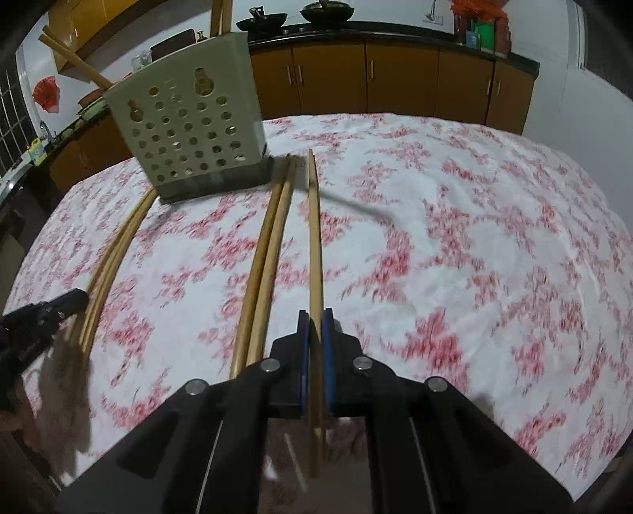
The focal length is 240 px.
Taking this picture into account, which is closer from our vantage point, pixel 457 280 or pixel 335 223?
pixel 457 280

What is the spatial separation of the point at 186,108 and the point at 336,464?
0.26 metres

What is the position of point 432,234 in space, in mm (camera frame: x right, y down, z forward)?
(87, -18, 165)

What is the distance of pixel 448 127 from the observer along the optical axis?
0.950ft

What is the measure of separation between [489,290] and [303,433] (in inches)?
5.60

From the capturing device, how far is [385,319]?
0.13m

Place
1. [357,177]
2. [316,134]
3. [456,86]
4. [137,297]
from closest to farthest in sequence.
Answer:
[137,297], [357,177], [316,134], [456,86]

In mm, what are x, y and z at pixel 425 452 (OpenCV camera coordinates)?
(31, 54, 46)

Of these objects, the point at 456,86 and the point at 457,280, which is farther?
the point at 456,86

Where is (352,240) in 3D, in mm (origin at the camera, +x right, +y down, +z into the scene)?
(26, -12, 168)

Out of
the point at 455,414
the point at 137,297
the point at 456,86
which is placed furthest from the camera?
the point at 456,86

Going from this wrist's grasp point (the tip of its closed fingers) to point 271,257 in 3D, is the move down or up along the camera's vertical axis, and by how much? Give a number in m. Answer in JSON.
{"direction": "up", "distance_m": 0.037}

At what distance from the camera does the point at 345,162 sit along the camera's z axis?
0.768 ft

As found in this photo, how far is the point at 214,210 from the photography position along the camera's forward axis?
0.20 meters

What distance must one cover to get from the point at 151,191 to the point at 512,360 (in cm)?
38.8

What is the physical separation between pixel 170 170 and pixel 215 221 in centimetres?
7.9

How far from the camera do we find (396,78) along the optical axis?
1.01 meters

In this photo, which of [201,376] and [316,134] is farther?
[316,134]

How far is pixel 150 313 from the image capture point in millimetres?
146

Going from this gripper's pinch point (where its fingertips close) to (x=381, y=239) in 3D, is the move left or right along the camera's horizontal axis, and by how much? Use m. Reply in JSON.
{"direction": "right", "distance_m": 0.046}

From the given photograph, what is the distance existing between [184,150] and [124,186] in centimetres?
20.2

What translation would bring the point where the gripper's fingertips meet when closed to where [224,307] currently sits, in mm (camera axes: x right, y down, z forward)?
(-58, -5, 16)

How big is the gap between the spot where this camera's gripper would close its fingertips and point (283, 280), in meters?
0.04

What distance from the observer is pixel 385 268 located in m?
0.15

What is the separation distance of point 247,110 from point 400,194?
14.7 cm

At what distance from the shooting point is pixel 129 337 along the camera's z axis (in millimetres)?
134

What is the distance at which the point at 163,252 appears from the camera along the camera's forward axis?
0.590ft
